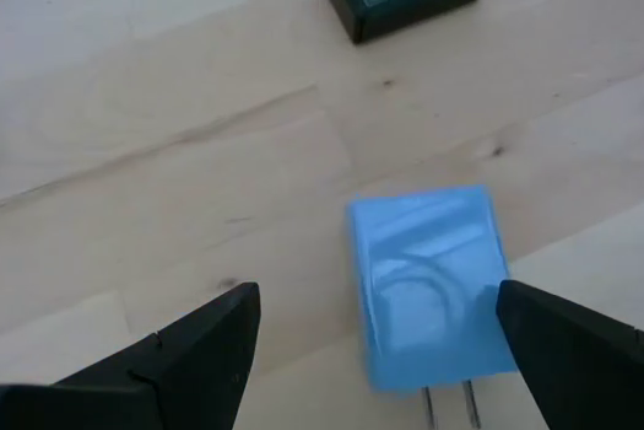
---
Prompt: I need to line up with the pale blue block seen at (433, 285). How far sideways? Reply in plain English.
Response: The horizontal offset in the image from the tool tip to the pale blue block seen at (433, 285) is 1.6 cm right.

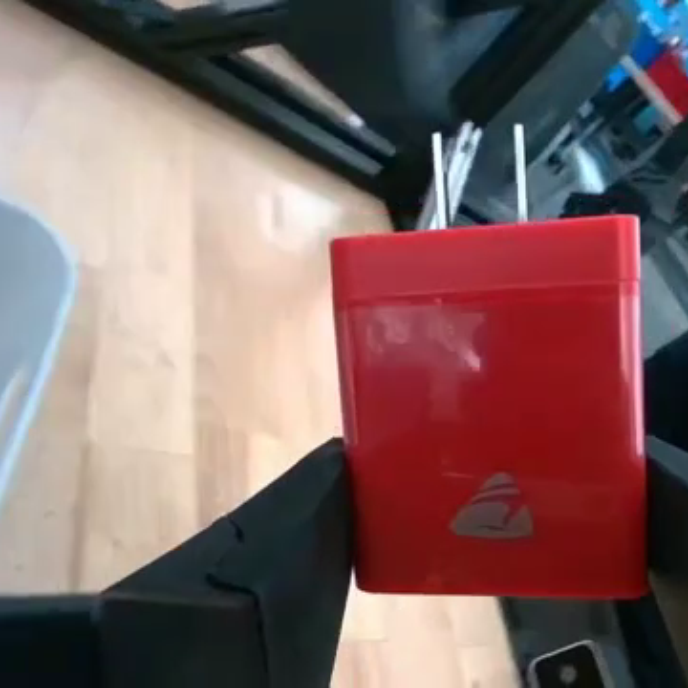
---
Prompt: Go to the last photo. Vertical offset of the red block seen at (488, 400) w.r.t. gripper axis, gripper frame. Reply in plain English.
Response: In the eye-in-hand camera, the up/down gap between the gripper's aim and the red block seen at (488, 400) is 1.7 cm up.

